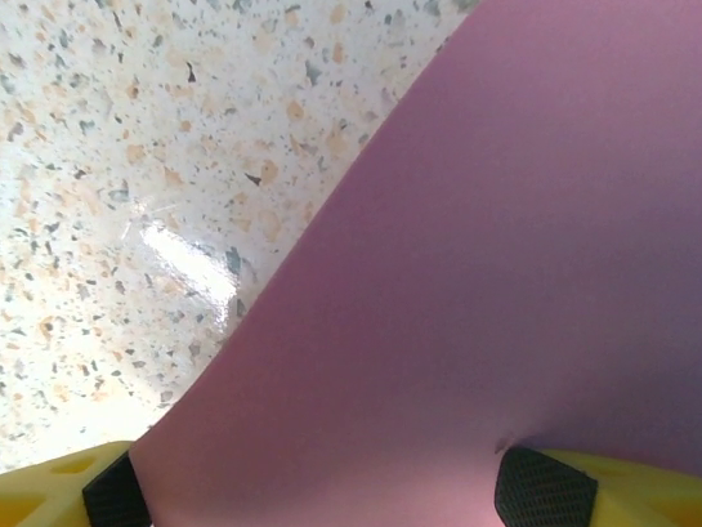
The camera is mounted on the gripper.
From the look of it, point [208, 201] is 9.4 cm from the camera.
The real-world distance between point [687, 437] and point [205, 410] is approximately 8.4 cm.
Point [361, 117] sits 8.3 cm from the camera.
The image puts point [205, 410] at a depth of 9.8 cm.
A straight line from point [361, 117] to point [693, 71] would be 4.6 cm long.
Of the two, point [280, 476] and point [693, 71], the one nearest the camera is point [693, 71].
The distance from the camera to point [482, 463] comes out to 8.9 cm.
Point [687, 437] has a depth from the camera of 8.0 cm.
